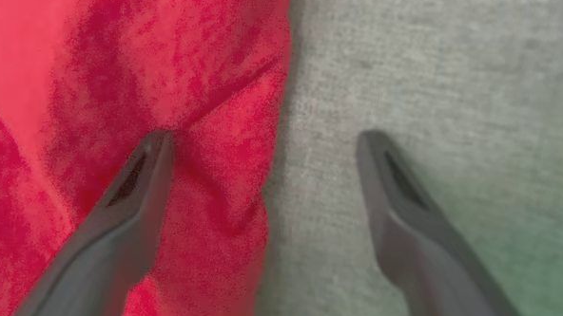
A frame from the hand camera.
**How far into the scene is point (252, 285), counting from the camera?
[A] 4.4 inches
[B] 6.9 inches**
A

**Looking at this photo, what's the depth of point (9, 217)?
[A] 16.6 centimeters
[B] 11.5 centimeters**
B

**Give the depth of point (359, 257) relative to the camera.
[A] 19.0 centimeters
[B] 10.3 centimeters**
B

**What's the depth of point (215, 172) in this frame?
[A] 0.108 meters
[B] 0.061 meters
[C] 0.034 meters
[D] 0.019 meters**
A

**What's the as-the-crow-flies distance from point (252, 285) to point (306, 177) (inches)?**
1.1 inches

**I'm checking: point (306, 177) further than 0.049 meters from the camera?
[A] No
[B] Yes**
B

